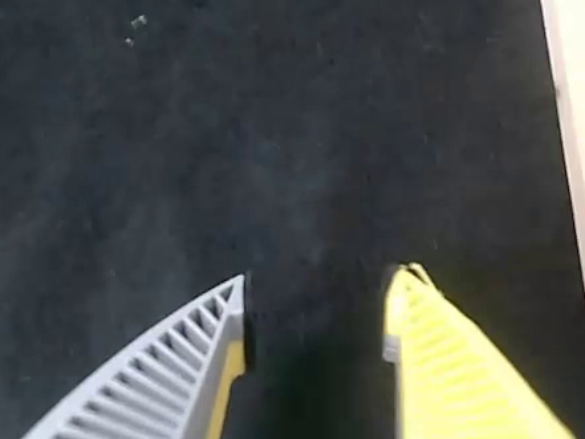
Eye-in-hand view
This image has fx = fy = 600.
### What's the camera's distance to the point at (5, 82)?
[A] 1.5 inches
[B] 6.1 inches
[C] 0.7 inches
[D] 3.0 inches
B

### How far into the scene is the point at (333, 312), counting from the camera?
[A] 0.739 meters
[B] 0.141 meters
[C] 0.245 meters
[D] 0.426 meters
B

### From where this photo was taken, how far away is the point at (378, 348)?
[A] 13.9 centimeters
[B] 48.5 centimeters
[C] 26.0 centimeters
A

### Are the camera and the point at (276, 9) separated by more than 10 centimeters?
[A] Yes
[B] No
A

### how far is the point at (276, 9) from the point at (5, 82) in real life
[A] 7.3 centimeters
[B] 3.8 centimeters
A

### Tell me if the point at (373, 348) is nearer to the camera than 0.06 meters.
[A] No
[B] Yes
A

